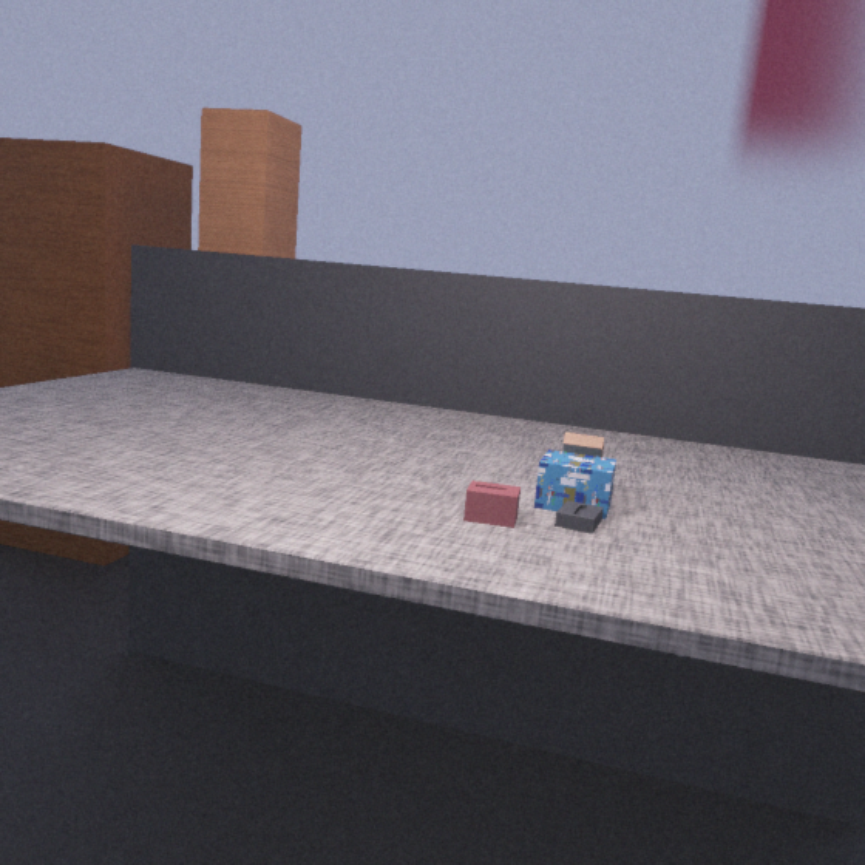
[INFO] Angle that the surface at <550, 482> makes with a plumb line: 0°
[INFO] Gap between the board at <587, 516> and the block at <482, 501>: 5.1 centimeters
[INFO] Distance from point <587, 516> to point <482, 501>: 13.9 centimeters
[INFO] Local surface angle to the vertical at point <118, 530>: 1°
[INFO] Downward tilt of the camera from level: 12°
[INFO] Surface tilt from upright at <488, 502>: 1°
